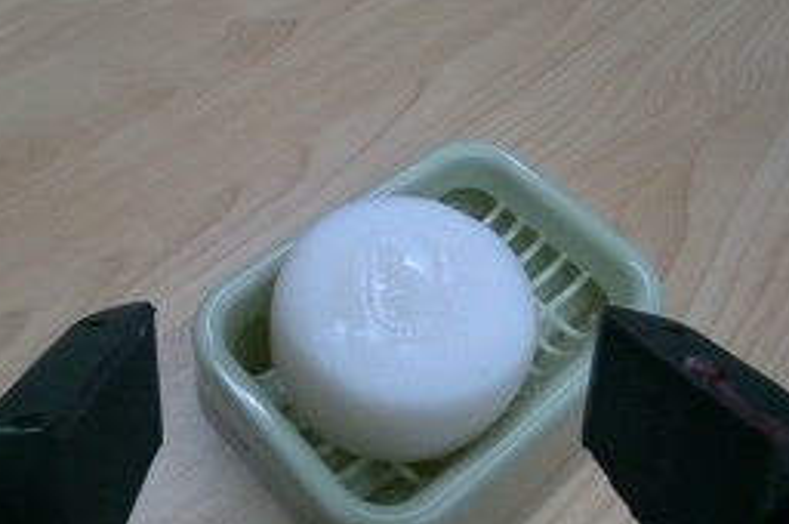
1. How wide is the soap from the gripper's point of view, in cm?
Around 6.3 cm.
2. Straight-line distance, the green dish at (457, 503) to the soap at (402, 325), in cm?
Around 4.4 cm.
